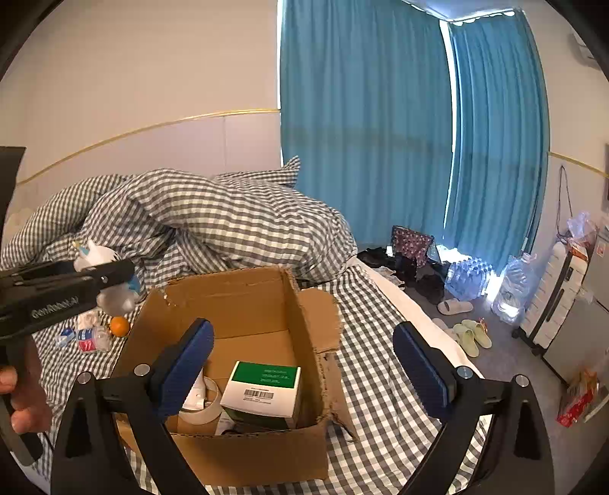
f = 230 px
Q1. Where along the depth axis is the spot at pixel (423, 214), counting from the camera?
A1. 75.3 in

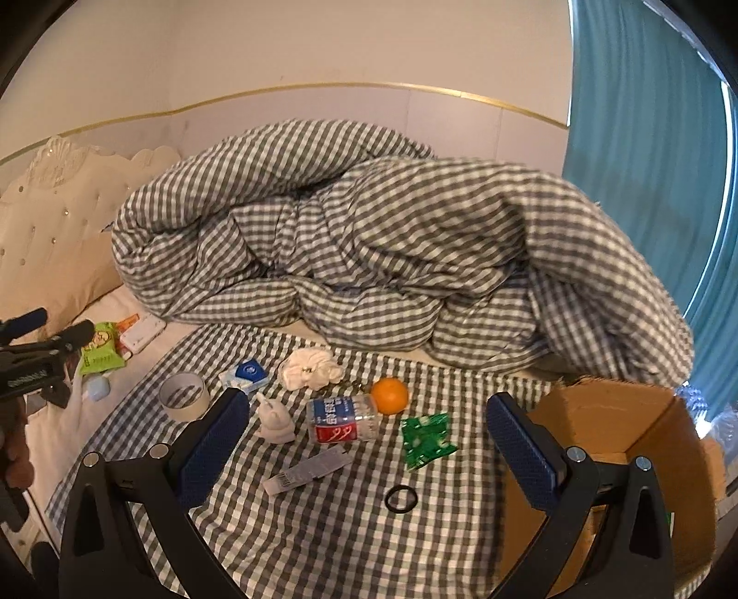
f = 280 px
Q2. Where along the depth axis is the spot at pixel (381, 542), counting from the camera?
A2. 9.2 in

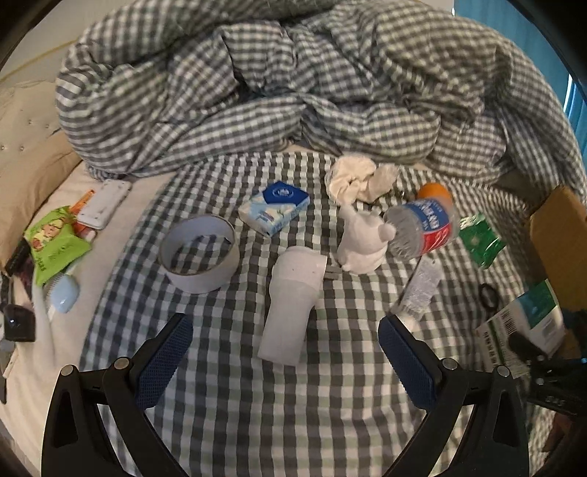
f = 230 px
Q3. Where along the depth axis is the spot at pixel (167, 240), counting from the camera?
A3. 8.6 in

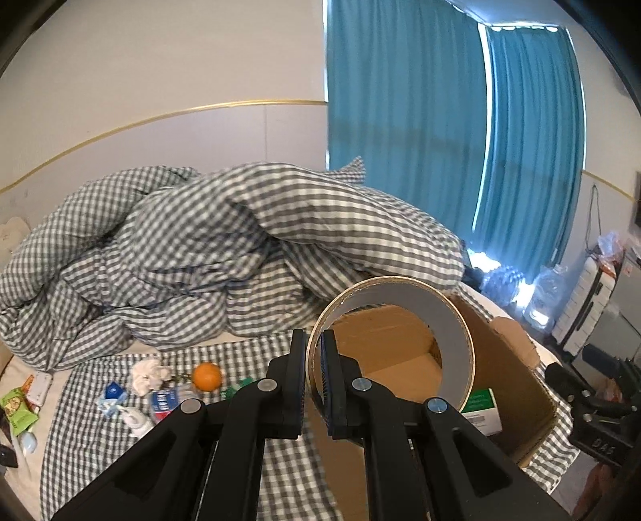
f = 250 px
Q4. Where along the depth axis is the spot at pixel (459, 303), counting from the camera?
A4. 13.8 in

